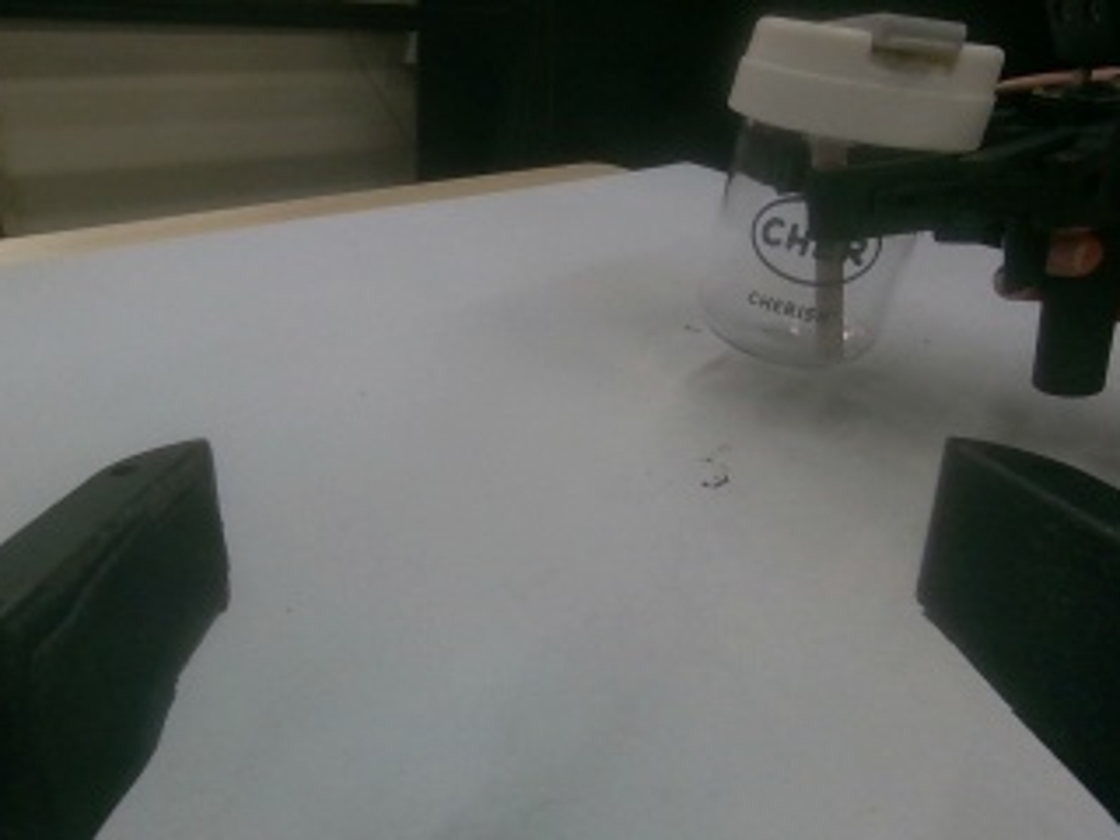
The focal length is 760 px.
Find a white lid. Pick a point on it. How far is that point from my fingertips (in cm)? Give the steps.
Where the fingertips would meet: at (562, 470), depth ≈ 11.4 cm
White lid: at (880, 78), depth ≈ 22.7 cm
Forward = object depth − fingertip depth = 22.7 − 11.4 = 11.3 cm
Right of the fingertips ≈ 10.5 cm
Down from the fingertips ≈ -11.0 cm
Distance = √(forward² + right² + down²) = √(11.3² + 10.5² + (-11.0)²) = 18.9 cm
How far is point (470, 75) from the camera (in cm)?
150.6
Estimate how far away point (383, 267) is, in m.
0.401
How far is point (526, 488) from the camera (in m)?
0.245
